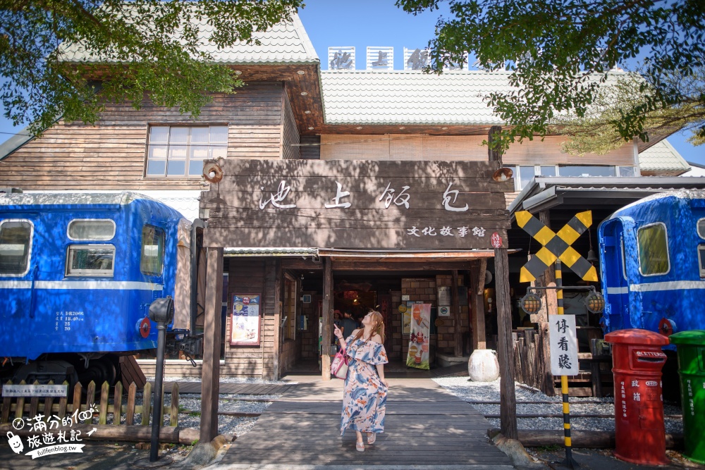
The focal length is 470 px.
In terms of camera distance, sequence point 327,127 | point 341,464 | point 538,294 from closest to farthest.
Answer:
1. point 341,464
2. point 538,294
3. point 327,127

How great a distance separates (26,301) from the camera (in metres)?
6.89

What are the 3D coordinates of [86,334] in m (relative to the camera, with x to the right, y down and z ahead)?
(-3.84, 1.44, 6.83)

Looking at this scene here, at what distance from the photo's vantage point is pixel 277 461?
17.3 feet

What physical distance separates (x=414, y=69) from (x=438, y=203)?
13.6 m

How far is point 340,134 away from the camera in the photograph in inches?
603

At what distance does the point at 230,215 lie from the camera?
5902 mm

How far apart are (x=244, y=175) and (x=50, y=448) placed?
13.5 ft

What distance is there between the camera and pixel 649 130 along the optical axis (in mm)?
8992

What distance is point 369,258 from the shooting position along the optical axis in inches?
456

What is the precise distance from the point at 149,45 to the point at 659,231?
8.83m

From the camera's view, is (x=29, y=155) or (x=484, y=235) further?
(x=29, y=155)

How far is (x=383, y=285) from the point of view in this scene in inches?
645

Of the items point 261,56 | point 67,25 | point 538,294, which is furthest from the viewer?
point 261,56

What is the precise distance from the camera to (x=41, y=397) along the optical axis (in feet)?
23.5

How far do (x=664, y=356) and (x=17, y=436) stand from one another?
7.88 metres

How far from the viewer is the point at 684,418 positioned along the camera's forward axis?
550 cm

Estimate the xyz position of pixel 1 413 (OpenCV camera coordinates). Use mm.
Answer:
(-4687, 2384, 6324)

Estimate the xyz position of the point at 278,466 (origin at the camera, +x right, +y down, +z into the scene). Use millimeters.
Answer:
(-801, 2514, 5145)

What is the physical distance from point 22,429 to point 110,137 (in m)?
8.30

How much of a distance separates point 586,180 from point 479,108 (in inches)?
292

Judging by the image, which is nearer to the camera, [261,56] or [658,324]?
[658,324]

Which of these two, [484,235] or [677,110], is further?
[677,110]
